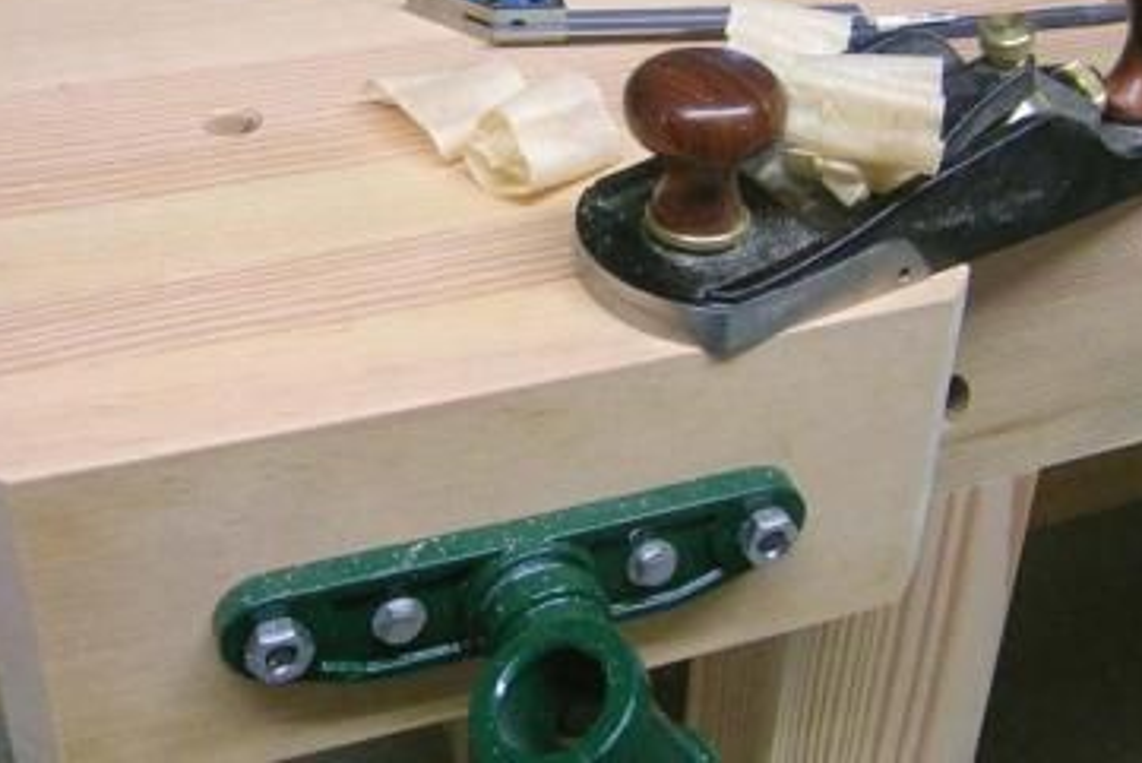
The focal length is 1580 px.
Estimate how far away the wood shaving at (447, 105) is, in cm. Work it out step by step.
Opposite edges: (518, 68), (437, 154)
Physical span ≈ 4.0 cm
Span in pixels = √((518 - 437)² + (154 - 68)²) = 118 px
Distance = focal length × physical span / span in pixels = 1580 × 4.0 / 118 = 53.6 cm
